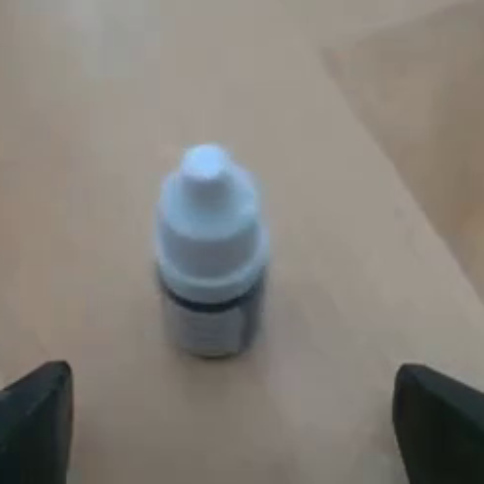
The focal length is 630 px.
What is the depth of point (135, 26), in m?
0.170
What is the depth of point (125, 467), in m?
0.116
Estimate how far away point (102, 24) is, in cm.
17.1
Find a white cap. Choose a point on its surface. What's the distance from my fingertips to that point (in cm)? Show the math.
Where the fingertips would meet: at (236, 412), depth ~ 10.9 cm
White cap: at (211, 246), depth ~ 9.1 cm
Ahead = object depth - fingertip depth = 9.1 - 10.9 = -1.8 cm
Right of the fingertips ~ -0.5 cm
Down from the fingertips ~ -2.7 cm
Straight-line distance = sqrt(ahead**2 + right**2 + down**2) = sqrt((-1.8)**2 + (-0.5)**2 + (-2.7)**2) = 3.3 cm
